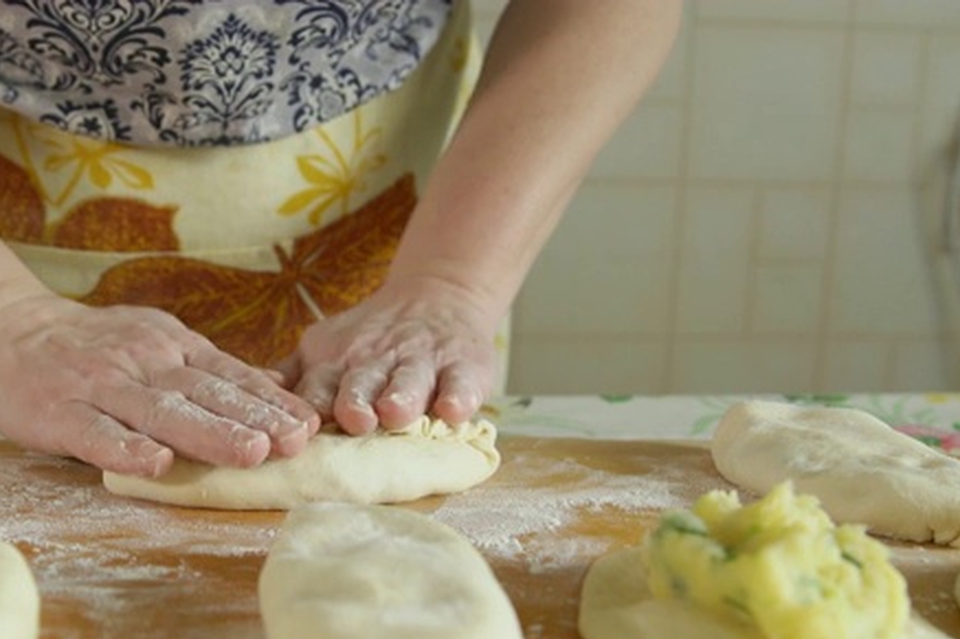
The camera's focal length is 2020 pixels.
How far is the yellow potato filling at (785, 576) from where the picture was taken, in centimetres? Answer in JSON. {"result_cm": 75.1}
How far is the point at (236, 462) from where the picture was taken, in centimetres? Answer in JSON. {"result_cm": 90.8}
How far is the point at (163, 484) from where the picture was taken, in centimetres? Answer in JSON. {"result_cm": 92.4}
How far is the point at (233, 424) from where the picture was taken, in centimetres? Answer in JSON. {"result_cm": 91.4}
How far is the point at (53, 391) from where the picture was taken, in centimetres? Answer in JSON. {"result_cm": 95.4}
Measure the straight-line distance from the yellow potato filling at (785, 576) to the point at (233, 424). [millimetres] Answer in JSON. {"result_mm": 269}
